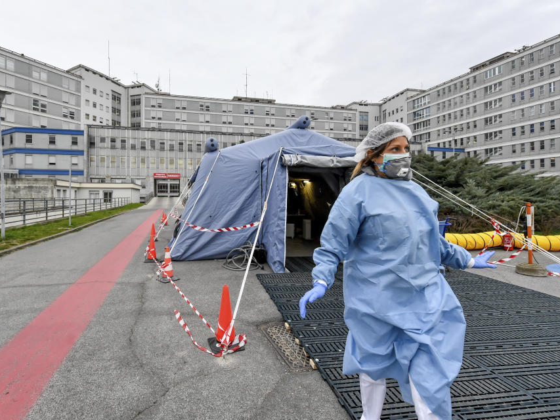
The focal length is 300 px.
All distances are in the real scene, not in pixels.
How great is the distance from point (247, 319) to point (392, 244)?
294cm

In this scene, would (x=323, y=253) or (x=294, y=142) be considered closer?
(x=323, y=253)

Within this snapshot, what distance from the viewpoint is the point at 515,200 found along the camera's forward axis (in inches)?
443

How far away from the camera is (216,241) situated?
774cm

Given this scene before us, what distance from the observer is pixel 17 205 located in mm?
25241

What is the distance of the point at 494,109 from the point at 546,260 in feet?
185

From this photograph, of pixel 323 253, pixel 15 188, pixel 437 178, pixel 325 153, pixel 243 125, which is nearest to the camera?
pixel 323 253

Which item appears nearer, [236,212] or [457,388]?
[457,388]

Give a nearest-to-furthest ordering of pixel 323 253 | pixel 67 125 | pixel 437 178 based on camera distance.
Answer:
pixel 323 253 < pixel 437 178 < pixel 67 125

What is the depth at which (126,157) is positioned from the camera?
5149 centimetres

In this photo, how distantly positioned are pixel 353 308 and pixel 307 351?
5.35 feet

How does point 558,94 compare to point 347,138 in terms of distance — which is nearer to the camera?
point 558,94

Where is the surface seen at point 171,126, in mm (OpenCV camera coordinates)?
(-21968, -16840, 60681)

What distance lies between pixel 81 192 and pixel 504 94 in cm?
6559

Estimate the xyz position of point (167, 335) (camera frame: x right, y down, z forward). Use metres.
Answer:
(-1.40, 1.54, 3.72)

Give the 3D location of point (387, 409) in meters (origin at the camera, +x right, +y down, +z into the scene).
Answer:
(0.86, 1.61, 2.48)

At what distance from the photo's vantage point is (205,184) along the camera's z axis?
7.44 metres

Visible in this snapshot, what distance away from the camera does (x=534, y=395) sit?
273cm

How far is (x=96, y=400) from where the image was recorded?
99.1 inches

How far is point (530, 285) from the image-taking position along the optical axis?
6.17 m

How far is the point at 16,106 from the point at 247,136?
36425 mm

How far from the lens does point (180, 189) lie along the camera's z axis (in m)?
54.1

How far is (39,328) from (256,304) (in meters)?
2.89
